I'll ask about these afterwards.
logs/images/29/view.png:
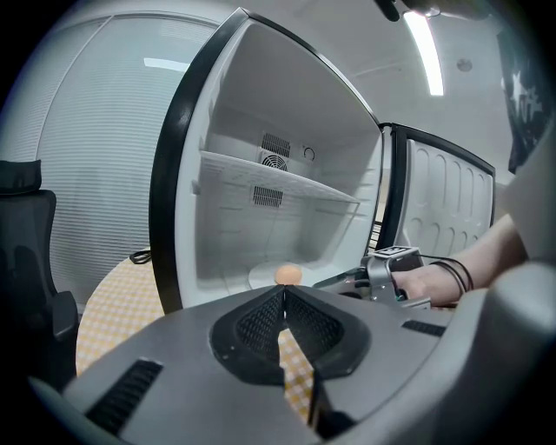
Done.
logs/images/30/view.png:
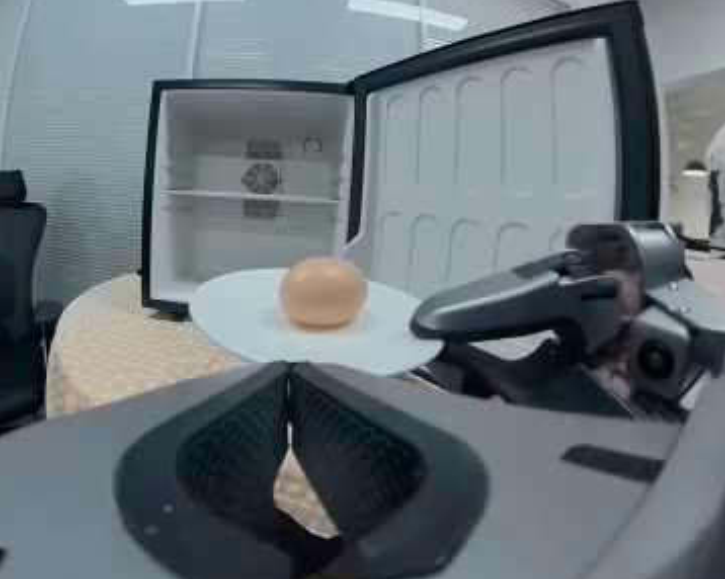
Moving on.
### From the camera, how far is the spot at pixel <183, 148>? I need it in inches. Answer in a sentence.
The spot at pixel <183, 148> lies at roughly 20.8in from the camera.

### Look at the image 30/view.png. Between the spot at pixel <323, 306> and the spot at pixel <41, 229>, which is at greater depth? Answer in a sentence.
Between the spot at pixel <41, 229> and the spot at pixel <323, 306>, the one that lies farther from the camera is the spot at pixel <41, 229>.

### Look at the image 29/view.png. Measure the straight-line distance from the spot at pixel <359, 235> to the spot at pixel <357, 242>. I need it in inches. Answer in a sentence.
Measured in 3D, the distance from the spot at pixel <359, 235> to the spot at pixel <357, 242> is 0.7in.

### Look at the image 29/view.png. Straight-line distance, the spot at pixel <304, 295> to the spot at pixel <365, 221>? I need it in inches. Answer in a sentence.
From the spot at pixel <304, 295> to the spot at pixel <365, 221> it is 11.6in.

